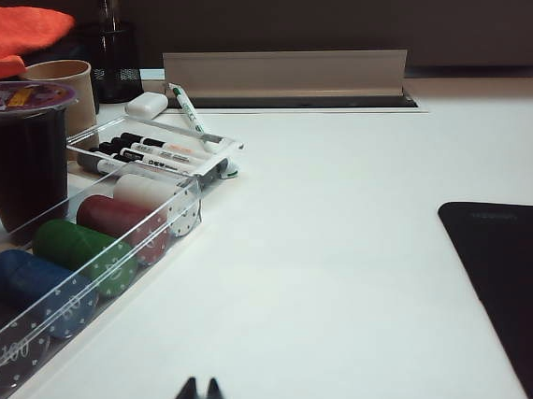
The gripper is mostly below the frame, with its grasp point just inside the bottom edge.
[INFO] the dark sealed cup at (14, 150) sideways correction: 15.1 centimeters to the left
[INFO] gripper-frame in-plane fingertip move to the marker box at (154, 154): 8.5 centimeters to the left, 7.0 centimeters down
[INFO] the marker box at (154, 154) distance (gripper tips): 37.4 centimeters
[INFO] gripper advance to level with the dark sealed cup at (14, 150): 21.9 centimeters
